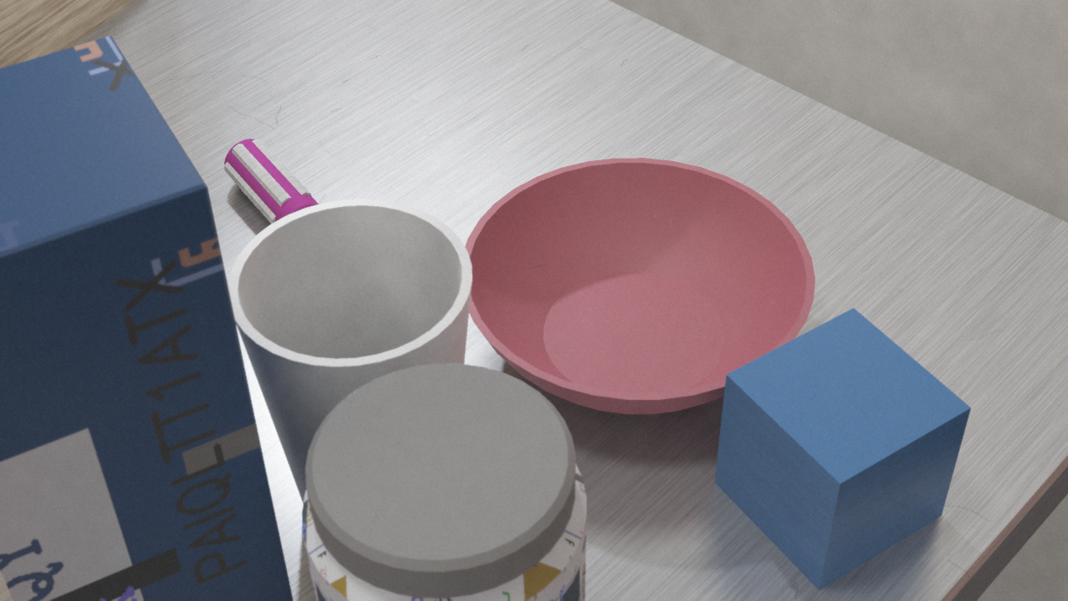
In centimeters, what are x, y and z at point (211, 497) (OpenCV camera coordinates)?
(-8.6, 5.3, 41.3)

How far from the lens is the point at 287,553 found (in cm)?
50.7

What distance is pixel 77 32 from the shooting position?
0.719m

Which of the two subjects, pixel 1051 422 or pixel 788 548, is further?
pixel 1051 422

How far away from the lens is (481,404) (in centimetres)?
40.9

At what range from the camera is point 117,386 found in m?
0.372

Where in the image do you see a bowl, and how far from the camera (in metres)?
[637,282], 0.592 metres

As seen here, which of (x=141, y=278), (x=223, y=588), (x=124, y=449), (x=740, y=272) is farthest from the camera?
(x=740, y=272)

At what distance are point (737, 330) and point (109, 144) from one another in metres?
0.276

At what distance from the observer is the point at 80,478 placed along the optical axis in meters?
0.385

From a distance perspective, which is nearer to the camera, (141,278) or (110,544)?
(141,278)

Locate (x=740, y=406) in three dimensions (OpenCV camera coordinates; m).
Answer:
(0.066, 0.034, 0.490)

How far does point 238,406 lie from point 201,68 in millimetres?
344

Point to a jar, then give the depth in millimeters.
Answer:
(445, 492), 388 millimeters

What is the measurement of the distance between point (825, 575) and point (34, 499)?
245 millimetres

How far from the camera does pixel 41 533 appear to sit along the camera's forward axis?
390 millimetres

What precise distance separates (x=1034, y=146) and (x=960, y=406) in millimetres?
322

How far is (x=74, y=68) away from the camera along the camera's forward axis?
0.381 meters

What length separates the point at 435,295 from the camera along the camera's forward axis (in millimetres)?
488
